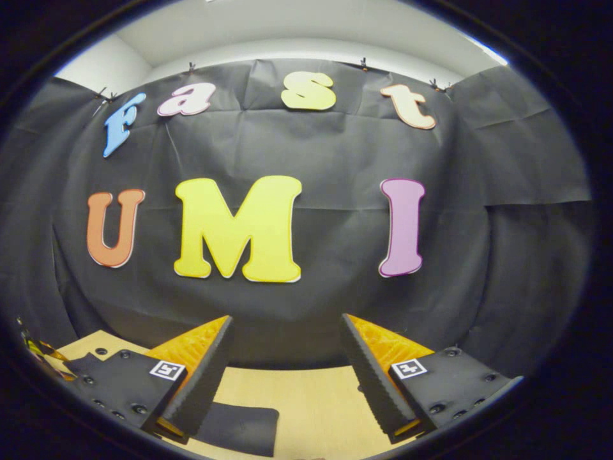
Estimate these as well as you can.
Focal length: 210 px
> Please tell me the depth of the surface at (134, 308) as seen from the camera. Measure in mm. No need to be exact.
Depth: 445 mm.
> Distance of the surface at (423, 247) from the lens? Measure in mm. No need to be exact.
Around 558 mm.
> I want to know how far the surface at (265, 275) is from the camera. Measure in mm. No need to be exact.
That's 514 mm.
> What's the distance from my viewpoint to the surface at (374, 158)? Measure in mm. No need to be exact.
Roughly 580 mm.
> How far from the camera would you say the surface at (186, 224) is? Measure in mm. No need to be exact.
Approximately 512 mm.
